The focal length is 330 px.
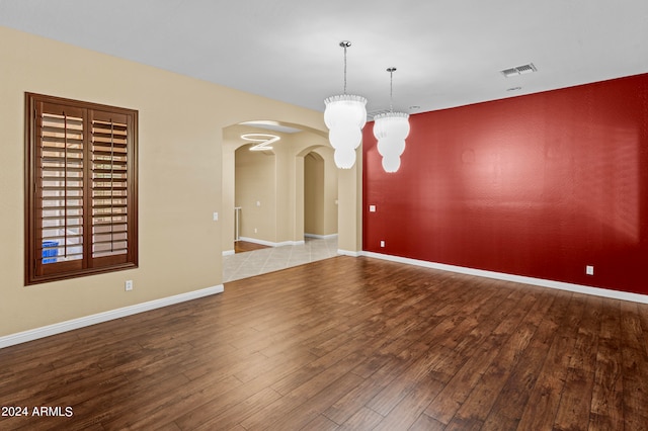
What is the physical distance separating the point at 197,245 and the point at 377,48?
342 cm

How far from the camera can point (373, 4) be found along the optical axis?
2738 mm

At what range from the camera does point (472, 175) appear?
588 centimetres

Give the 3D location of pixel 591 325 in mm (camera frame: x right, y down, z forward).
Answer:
(2985, 1225, 3678)

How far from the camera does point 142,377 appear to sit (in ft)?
8.56

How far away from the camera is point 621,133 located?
177 inches

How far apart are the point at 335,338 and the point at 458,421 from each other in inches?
56.1

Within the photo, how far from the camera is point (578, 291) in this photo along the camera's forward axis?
4895mm

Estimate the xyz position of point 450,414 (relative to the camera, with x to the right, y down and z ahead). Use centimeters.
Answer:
(84, 132, 219)

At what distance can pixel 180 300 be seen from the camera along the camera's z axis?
445cm

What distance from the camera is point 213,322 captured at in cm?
375

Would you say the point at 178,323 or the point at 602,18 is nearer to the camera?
the point at 602,18

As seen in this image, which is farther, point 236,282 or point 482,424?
point 236,282

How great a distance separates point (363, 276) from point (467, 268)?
1.93 meters

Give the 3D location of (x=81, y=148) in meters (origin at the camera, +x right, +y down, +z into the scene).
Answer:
(-2.62, -0.73, 3.56)

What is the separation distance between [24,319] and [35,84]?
234 cm

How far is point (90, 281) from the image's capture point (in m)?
3.68

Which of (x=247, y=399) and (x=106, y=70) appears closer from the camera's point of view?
(x=247, y=399)

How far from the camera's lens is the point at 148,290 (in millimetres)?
4145

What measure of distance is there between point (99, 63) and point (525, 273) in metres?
6.61

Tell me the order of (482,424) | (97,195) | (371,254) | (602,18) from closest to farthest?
(482,424) < (602,18) < (97,195) < (371,254)

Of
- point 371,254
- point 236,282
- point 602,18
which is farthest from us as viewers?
point 371,254

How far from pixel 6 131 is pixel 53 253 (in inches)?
49.6
